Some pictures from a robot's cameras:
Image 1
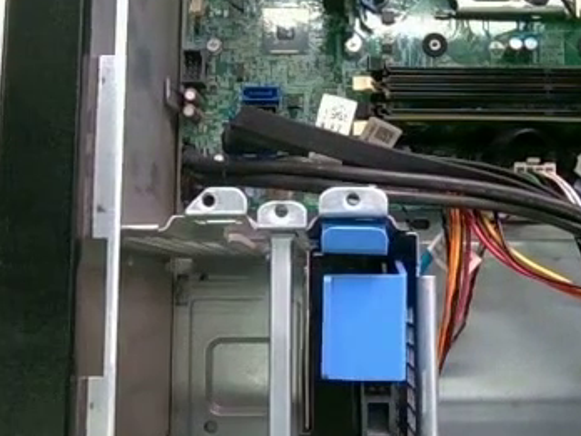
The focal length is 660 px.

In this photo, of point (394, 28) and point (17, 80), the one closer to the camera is point (17, 80).
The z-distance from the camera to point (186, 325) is 0.319 m.
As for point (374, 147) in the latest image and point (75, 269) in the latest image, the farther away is point (374, 147) in the latest image.
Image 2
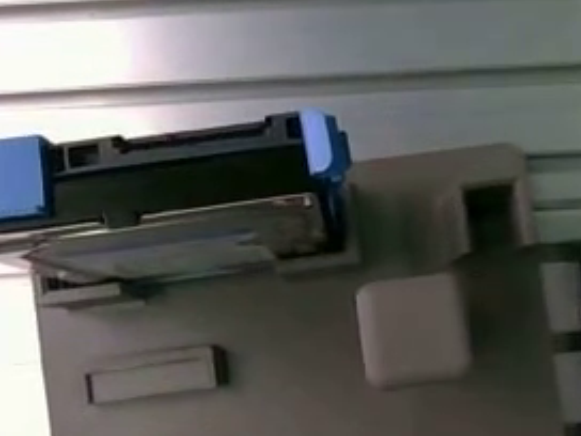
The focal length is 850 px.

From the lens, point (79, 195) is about 0.224 m away.
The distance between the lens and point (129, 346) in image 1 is 0.247 m.
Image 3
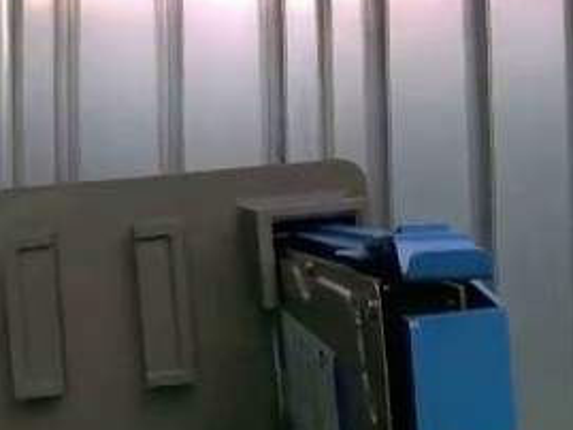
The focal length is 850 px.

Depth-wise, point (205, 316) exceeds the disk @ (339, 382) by 0.105 m.
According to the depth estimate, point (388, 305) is 0.175 m from the camera.
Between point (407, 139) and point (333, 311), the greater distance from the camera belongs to point (407, 139).
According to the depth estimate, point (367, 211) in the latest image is 0.324 m from the camera.
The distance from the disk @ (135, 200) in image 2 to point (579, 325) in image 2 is 0.222 m.
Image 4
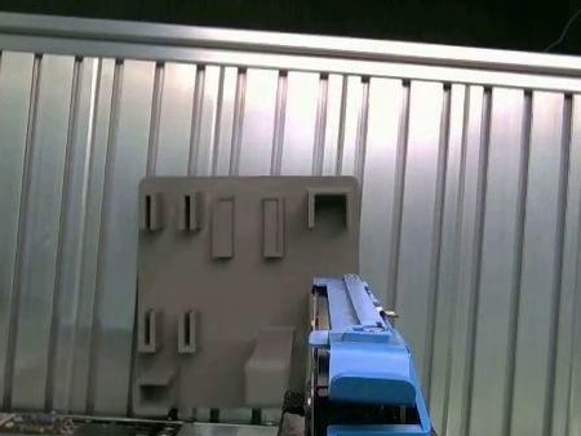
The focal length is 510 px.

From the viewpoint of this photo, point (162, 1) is 1.302 m away.
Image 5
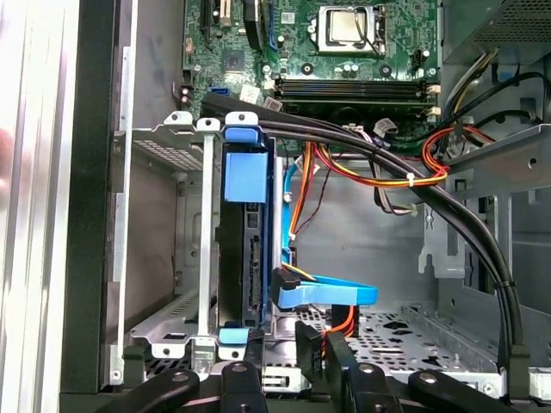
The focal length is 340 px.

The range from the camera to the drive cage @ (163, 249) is 0.293 m.
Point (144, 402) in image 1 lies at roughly 0.260 m from the camera.
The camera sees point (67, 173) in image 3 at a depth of 0.312 m.
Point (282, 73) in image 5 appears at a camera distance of 0.325 m.
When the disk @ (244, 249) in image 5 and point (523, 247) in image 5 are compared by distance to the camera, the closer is the disk @ (244, 249) in image 5.
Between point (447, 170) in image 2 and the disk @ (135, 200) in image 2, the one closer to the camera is the disk @ (135, 200) in image 2.
